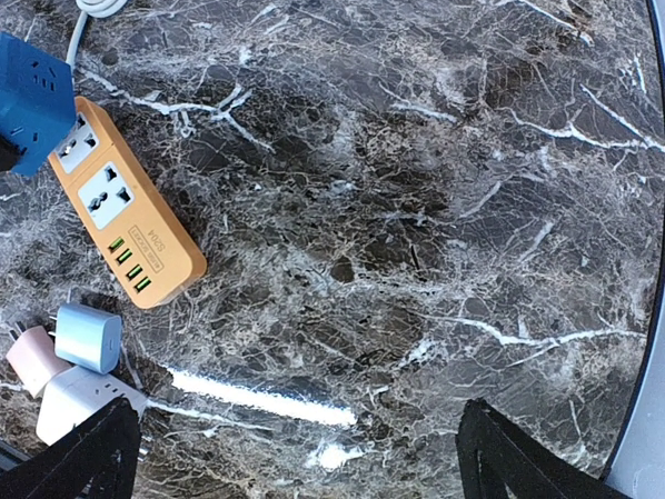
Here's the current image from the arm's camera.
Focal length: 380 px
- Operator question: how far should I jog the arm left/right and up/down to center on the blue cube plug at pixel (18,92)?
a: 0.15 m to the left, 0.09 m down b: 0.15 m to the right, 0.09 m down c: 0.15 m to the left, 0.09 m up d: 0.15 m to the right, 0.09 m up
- c: 0.15 m to the left, 0.09 m up
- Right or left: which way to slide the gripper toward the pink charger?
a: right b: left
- b: left
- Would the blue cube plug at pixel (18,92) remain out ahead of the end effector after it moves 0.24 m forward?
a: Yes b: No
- b: No
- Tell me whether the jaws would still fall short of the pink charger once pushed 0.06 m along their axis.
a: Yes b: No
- a: Yes
